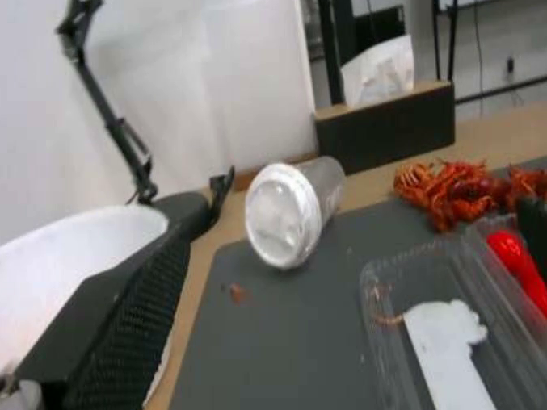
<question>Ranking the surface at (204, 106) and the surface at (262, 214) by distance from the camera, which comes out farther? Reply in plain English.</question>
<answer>I think the surface at (204, 106).</answer>
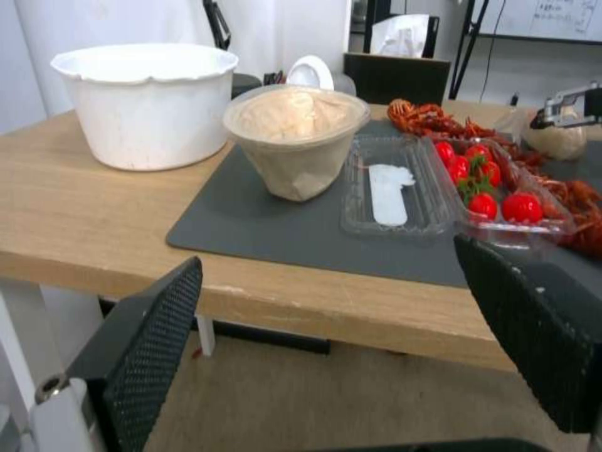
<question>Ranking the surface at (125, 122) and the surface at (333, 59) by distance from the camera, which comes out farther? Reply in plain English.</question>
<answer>I think the surface at (333, 59).</answer>
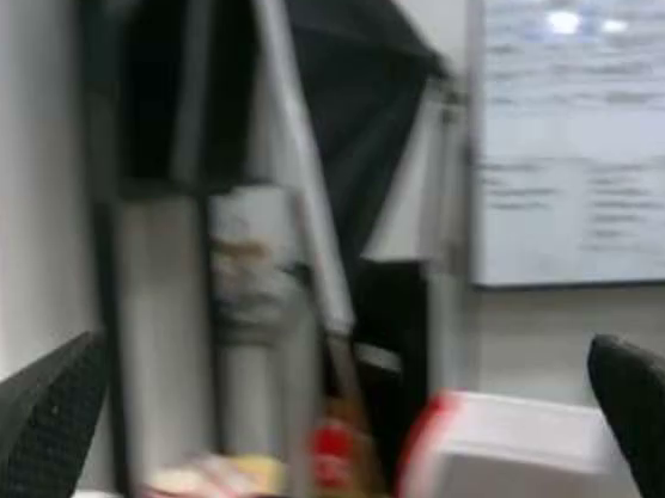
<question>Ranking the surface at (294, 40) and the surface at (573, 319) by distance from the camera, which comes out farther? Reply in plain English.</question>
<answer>I think the surface at (573, 319).</answer>
